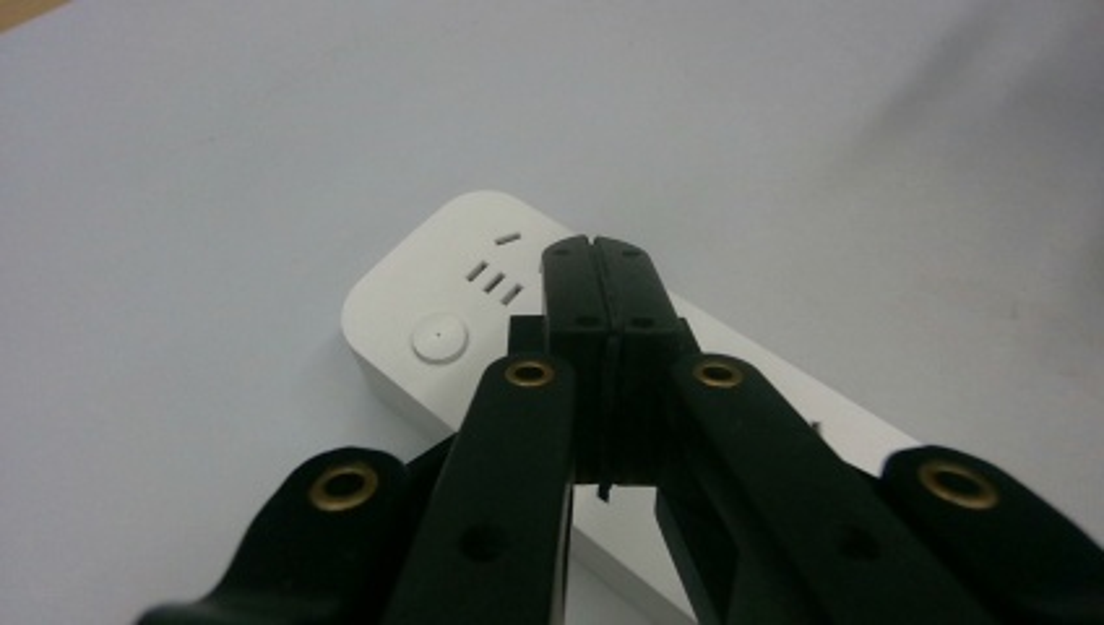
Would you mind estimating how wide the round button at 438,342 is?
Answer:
0.6 inches
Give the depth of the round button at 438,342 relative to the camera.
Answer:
5.8 inches
